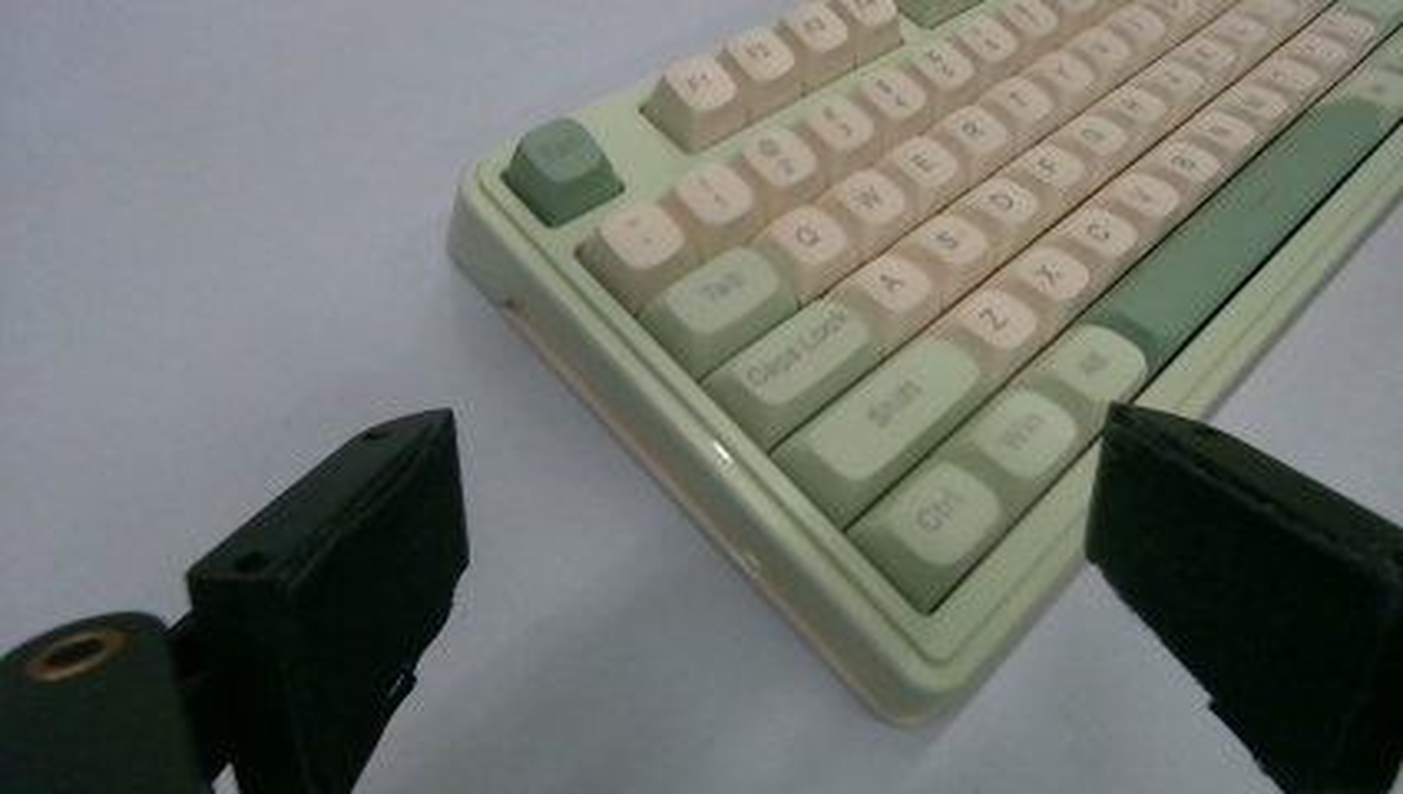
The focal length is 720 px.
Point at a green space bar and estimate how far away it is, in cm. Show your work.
Position in the image: (1182, 282)
Edge pixels: (1212, 196), (1268, 252)
Size in the image = sqrt((1268 - 1212)^2 + (252 - 196)^2) = 79 px
Real size ≈ 1.7 cm
Distance = focal length * real size / size in the image = 720 * 1.7 / 79 = 15.5 cm
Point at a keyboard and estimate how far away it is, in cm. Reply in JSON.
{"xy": [938, 223], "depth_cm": 15.3}
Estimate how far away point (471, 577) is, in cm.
13.7
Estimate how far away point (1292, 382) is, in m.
0.171
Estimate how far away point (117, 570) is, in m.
0.135
